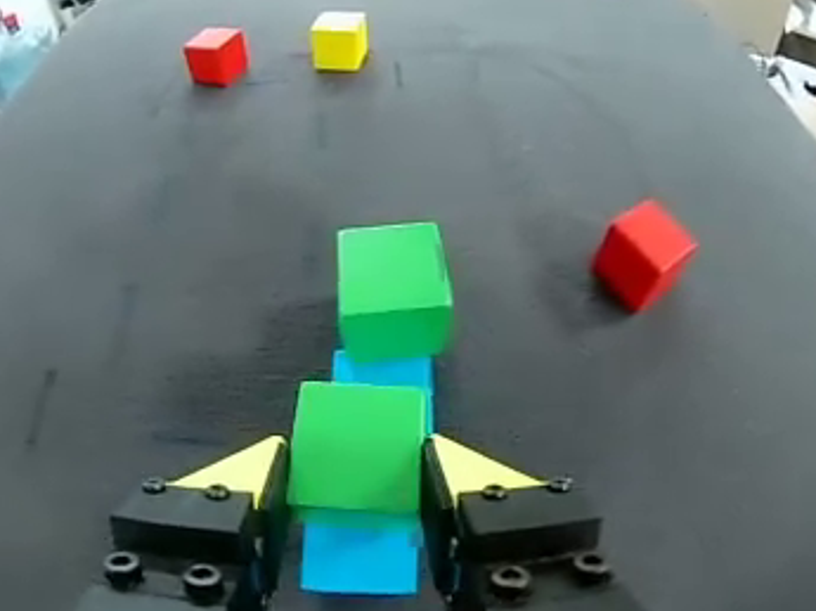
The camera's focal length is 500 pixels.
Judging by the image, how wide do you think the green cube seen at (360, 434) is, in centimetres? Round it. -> 3cm
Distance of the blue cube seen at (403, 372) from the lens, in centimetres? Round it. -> 15cm
